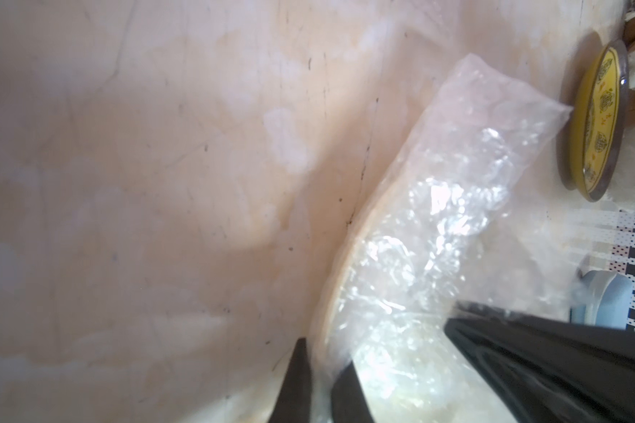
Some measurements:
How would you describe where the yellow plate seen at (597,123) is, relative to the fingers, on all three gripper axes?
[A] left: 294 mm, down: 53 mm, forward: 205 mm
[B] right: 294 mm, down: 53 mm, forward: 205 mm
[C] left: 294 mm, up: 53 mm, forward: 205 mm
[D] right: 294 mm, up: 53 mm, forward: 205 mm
D
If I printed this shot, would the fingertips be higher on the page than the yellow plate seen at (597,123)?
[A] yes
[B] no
B
